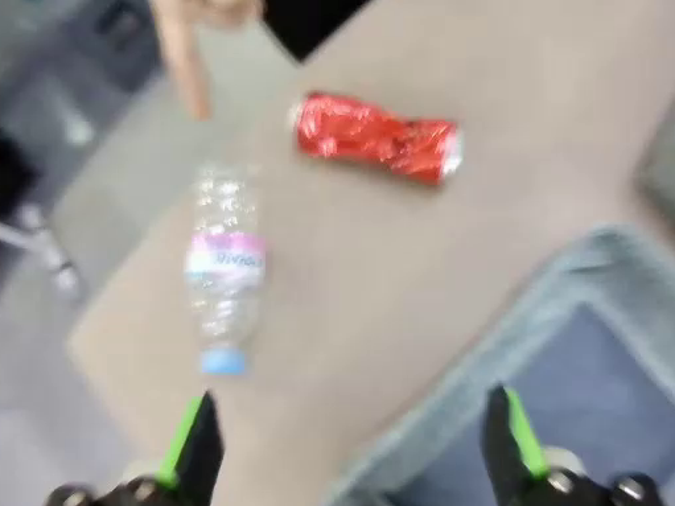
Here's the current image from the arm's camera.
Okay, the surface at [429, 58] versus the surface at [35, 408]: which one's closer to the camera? The surface at [429, 58], it seems.
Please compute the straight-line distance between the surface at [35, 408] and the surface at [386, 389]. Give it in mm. approx 1649mm
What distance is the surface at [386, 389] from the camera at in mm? Its depth is about 339mm.
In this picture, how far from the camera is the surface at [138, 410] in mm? Roughly 384mm from the viewpoint.
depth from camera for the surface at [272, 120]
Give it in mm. Approximately 414mm.
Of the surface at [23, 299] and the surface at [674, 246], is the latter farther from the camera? no
